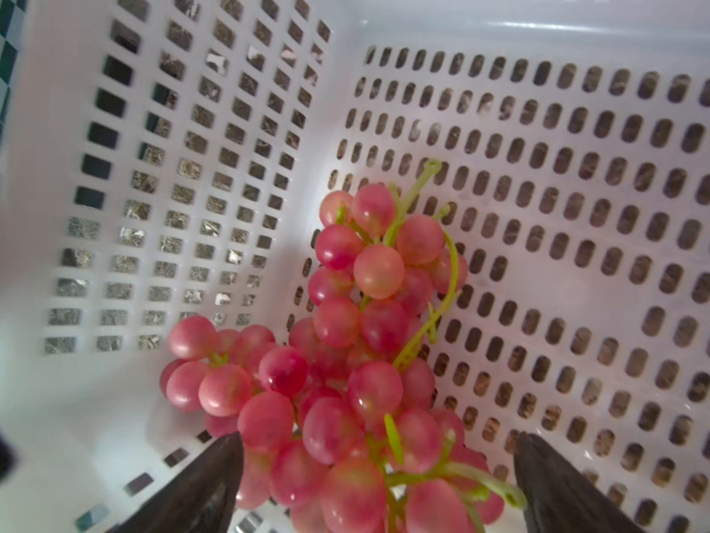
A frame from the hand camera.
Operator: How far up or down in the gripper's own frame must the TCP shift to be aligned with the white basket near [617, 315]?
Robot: Up 0.024 m.
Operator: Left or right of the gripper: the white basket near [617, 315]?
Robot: right
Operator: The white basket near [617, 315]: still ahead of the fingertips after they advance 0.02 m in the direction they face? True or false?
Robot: True.
